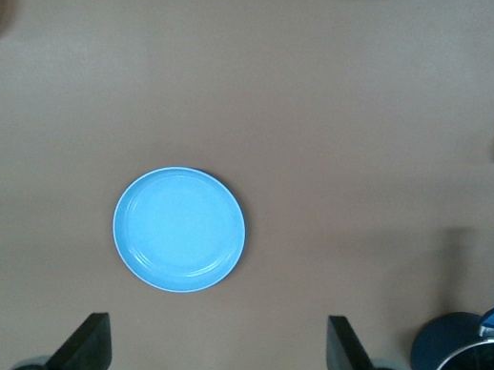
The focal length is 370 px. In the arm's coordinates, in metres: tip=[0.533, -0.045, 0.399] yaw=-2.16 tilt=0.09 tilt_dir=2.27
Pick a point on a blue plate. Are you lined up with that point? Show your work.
Blue plate: pixel (179, 219)
Spot straight below the gripper: (243, 176)
Error right in the picture ≈ -0.098 m
Error up in the picture ≈ -0.067 m
Picture right, in the arm's axes = (cos(yaw), sin(yaw)) = (cos(-2.16), sin(-2.16)) = (-0.556, -0.831)
Picture up, in the arm's axes = (-sin(yaw), cos(yaw)) = (0.831, -0.556)
Move = error right × picture right + error up × picture up = -0.098 × (-0.556, -0.831) + (-0.067) × (0.831, -0.556) = (-0.001, 0.119) m
Target = tip + move = (0.533, -0.045) + (-0.001, 0.119) = (0.532, 0.074) m
Length of the move = √((-0.001)² + 0.119²) = 0.119 m
Lined up (within 0.02 m)? 0.119 ≥ 0.02, so no
